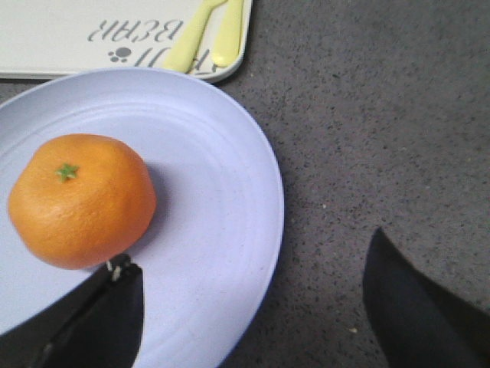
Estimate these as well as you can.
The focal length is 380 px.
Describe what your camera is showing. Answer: An orange citrus fruit sits on a pale plate on a dark speckled surface, with a cream-coloured item with lettering and two pale yellow pieces behind it and two dark gripper fingers in front.
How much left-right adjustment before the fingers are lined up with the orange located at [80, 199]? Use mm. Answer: 80 mm to the left
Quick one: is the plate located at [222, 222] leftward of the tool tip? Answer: yep
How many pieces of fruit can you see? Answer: You can see one piece of fruit.
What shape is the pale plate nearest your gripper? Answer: The plate is round.
